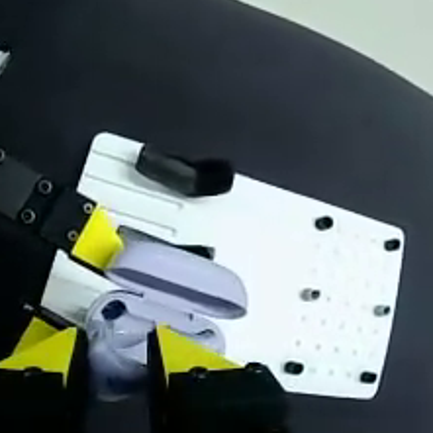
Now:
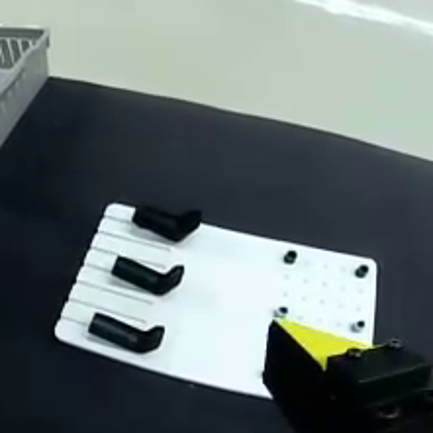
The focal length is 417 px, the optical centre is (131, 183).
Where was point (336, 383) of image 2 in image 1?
on the gripper
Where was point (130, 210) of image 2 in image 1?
[132, 146]
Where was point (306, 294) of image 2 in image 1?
[336, 270]
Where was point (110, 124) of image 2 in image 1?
[91, 6]
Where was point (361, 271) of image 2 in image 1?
[391, 244]
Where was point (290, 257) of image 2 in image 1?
[323, 223]
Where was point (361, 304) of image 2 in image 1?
[386, 283]
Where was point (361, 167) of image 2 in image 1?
[393, 107]
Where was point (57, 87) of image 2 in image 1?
out of view
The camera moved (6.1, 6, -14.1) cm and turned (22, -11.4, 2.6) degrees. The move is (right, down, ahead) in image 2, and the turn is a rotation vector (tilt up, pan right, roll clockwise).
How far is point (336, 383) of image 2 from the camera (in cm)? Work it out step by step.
Same point in image 1: it moves with the camera, so can't triangulate
Depth by eye ≈ 7.2 cm
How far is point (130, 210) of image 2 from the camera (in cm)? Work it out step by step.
Same point in image 1: (132, 146)
Lens distortion: small
With the camera's turn undone = (132, 146) rotated by (-22, 11.4, -2.6) degrees = (221, 309)
Parallax in y = 309 - 210 = 99 px
Pixels from centre = 309 - 183 = 126 px
Depth = (focal length · move down - pixels from centre · move ahead) / parallax = (417 · 6 - 126 · (-14.1)) / 99 = (2502 - (-1776.6)) / 99 = 4278.6 / 99 = 43.2 cm
